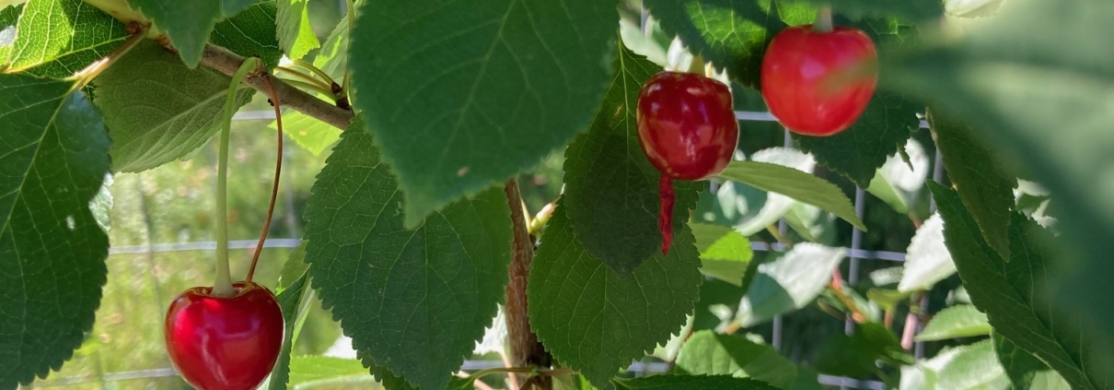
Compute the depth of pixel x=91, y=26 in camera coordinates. 24.9 cm.
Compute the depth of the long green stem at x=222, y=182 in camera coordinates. 24.7 cm.
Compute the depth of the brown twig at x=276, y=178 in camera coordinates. 26.6 cm.
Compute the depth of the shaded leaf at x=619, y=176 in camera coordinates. 24.6 cm.
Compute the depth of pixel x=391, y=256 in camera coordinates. 24.6 cm.
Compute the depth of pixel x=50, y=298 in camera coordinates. 23.5 cm.
